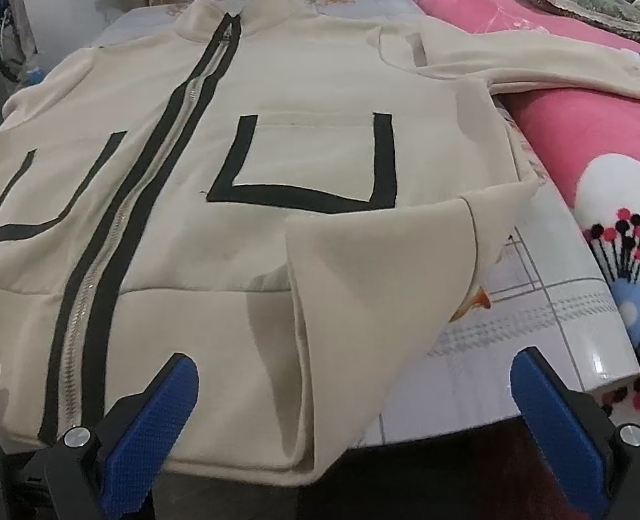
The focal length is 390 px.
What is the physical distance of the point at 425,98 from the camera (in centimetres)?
28.6

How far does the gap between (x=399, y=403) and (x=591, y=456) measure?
4.61 inches

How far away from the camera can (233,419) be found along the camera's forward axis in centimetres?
15.7

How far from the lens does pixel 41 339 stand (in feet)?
0.57

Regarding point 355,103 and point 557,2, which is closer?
point 355,103

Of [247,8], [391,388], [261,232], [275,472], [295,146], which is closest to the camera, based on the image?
[275,472]

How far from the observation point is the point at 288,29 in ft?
1.38

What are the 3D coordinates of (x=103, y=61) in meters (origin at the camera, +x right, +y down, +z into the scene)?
(-0.288, -0.252, 0.398)

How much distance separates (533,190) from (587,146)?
0.12 metres

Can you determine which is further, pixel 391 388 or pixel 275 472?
pixel 391 388

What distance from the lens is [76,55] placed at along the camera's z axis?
0.40m

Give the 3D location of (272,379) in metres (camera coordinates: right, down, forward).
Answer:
(-0.022, 0.053, 0.166)

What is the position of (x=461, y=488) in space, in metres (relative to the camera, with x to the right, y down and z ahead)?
(0.081, 0.137, 0.190)

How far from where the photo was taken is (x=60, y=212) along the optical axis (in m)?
0.24

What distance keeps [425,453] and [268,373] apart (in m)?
0.11

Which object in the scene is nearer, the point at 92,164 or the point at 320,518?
the point at 320,518

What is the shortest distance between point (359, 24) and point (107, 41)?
0.42 m

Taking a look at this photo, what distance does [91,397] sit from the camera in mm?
158

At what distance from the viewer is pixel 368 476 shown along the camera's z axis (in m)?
0.20

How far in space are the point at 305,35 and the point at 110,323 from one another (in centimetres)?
37.7

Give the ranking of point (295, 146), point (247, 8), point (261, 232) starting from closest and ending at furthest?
point (261, 232) → point (295, 146) → point (247, 8)

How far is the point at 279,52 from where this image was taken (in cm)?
36.2

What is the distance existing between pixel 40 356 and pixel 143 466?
146mm
